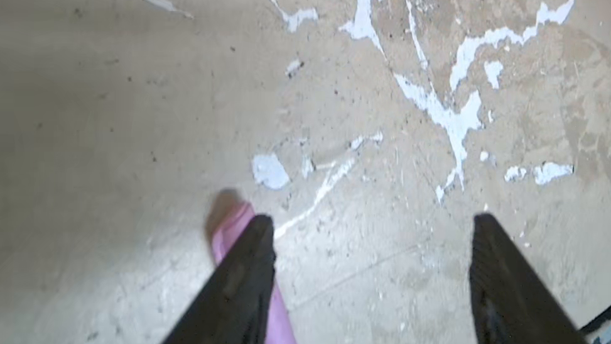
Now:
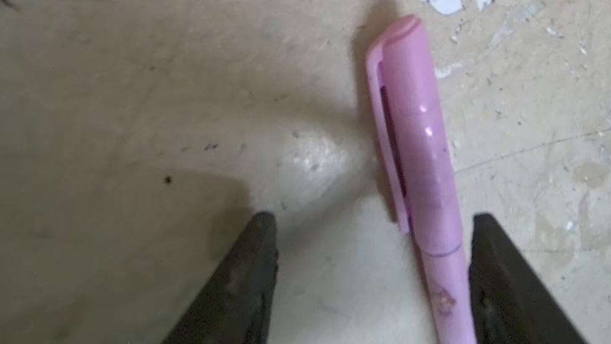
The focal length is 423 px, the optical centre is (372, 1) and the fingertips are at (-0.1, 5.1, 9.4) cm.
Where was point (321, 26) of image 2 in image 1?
[177, 223]
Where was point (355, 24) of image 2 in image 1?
[204, 215]
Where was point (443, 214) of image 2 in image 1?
out of view
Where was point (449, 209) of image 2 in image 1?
[284, 342]
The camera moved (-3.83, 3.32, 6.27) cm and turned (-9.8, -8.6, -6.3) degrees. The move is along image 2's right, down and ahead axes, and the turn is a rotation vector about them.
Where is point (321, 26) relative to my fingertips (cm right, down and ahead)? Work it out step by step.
In image 1: (177, 223)
Lens distortion: small, but non-square pixels can throw off triangulation
Depth ≈ 10.4 cm
Right of the camera = (x - centre x) · depth / focal length = (321 - 372) · 10.4 / 423 = -1.3 cm
Down from the camera = (y - centre y) · depth / focal length = (26 - 1) · 10.4 / 423 = 0.6 cm
From the fingertips = (right, down, depth) - fingertips = (-1.3, 0.6, 10.4) - (-0.1, 5.1, 9.4) = (-1.2, -4.5, 1.0) cm
Would the fingertips close on that exact spot? no
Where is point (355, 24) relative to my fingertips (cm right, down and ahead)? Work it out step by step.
In image 1: (204, 215)
Lens distortion: small
With the camera's turn undone = (204, 215) rotated by (9.8, 8.6, 6.3) degrees = (266, 109)
Shift in x = 266 - 355 = -89 px
Pixels from centre = 266 - 372 = -106 px
Depth = (focal length · move right - pixels from centre · move ahead) / shift = (423 · (-3.83) - (-106) · 6.27) / (-89) = (-1620.09 - (-664.62)) / (-89) = -955.47 / (-89) = 10.7 cm
Right of the camera = (x - centre x) · depth / focal length = (355 - 372) · 10.7 / 423 = -0.4 cm
Down from the camera = (y - centre y) · depth / focal length = (24 - 1) · 10.7 / 423 = 0.6 cm
From the fingertips = (right, down, depth) - fingertips = (-0.4, 0.6, 10.7) - (-0.1, 5.1, 9.4) = (-0.3, -4.5, 1.3) cm
Would the fingertips close on that exact spot? no
